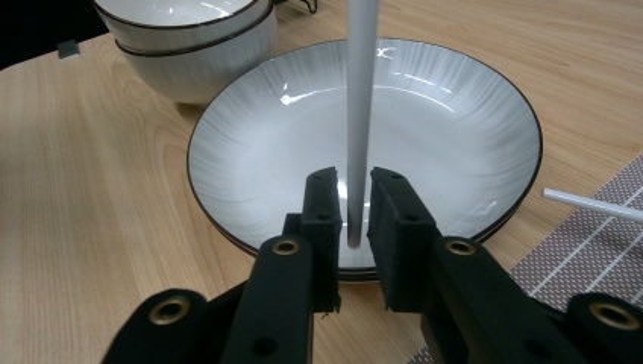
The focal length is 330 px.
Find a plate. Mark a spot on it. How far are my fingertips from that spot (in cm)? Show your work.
Where the fingertips would meet: pixel (347, 200), depth ≈ 11.2 cm
Plate: pixel (454, 99), depth ≈ 20.6 cm
Ahead = object depth − fingertip depth = 20.6 − 11.2 = 9.4 cm
Right of the fingertips ≈ 7.5 cm
Down from the fingertips ≈ -5.8 cm
Total distance = √(ahead² + right² + down²) = √(9.4² + 7.5² + (-5.8)²) = 13.4 cm
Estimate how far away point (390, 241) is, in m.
0.079
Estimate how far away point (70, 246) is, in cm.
19.1
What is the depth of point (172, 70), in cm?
20.9
